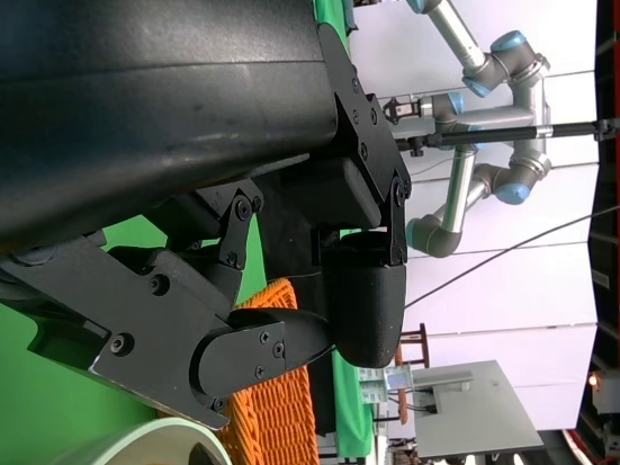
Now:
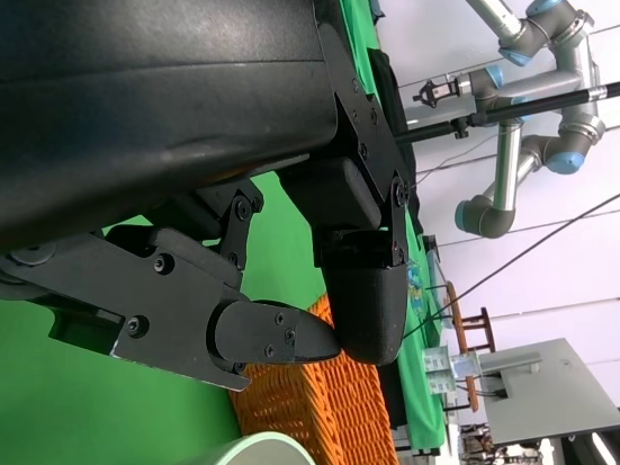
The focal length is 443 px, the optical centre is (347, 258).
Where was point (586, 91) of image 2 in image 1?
[535, 128]
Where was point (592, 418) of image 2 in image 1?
[513, 438]
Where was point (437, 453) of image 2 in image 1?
[362, 462]
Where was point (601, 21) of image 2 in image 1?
[556, 67]
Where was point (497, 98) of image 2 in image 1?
[456, 124]
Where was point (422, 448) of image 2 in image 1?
[348, 457]
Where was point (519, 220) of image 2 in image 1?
[464, 243]
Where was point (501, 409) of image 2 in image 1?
[429, 423]
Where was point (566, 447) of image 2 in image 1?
out of view
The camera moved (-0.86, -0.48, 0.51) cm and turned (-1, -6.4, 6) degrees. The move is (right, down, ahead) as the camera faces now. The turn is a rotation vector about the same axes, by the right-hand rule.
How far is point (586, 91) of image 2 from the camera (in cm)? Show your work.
Same point in image 1: (535, 128)
Lens distortion: small
Corrected for the turn = (535, 128) rotated by (1, 6.4, -6) degrees = (581, 89)
Parallax in x = 581 − 586 = -5 px, too small to triangulate
Depth ≈ 76.9 cm
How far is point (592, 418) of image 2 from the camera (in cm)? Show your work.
Same point in image 1: (513, 438)
Lens distortion: small
Corrected for the turn = (513, 438) rotated by (1, 6.4, -6) degrees = (589, 416)
Parallax in x = 589 − 592 = -3 px, too small to triangulate
Depth ≈ 119.2 cm
